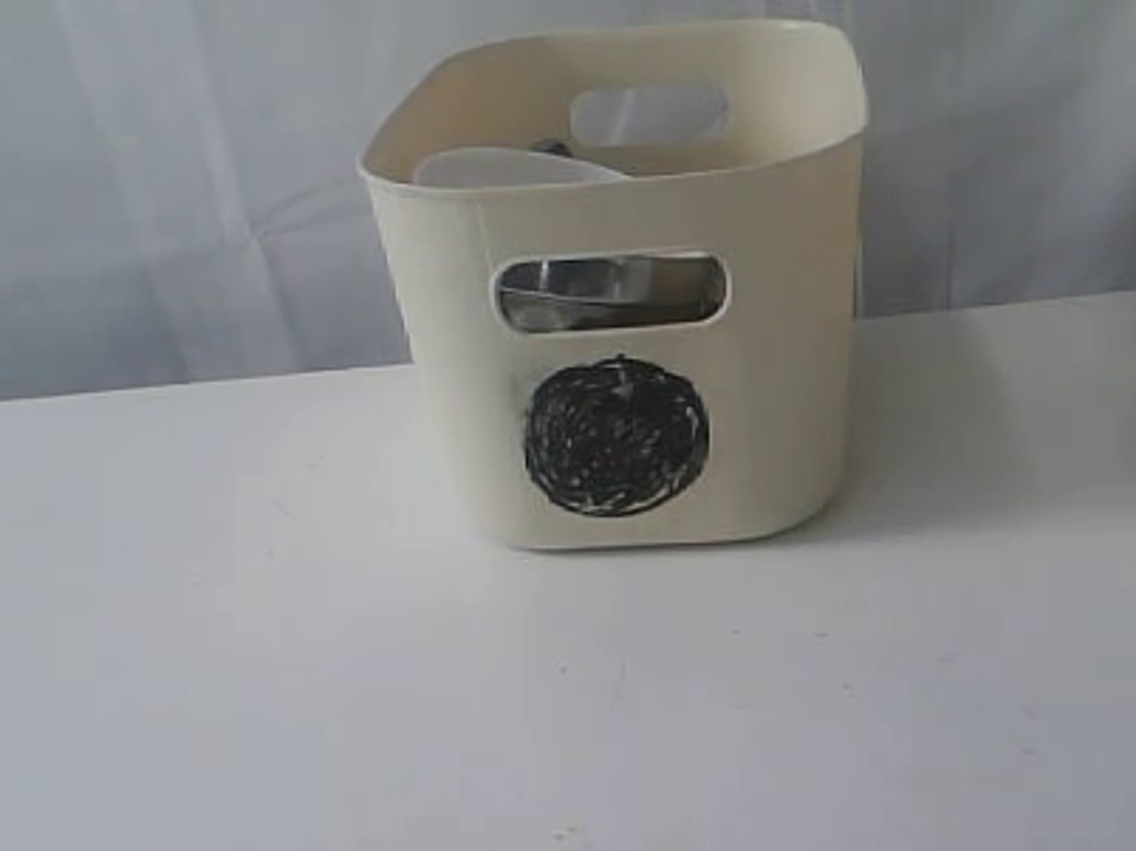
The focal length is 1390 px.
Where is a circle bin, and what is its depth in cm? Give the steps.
Pixel: (642, 315)
Endpoints: (401, 299), (855, 274)
Span in pixels = √((855 − 401)² + (299 − 274)²) = 455 px
True span ≈ 15.7 cm
Depth = focal length × true span / span in pixels = 1390 × 15.7 / 455 = 48.0 cm
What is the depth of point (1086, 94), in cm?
72.1
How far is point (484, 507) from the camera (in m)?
0.529
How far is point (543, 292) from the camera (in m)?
0.470
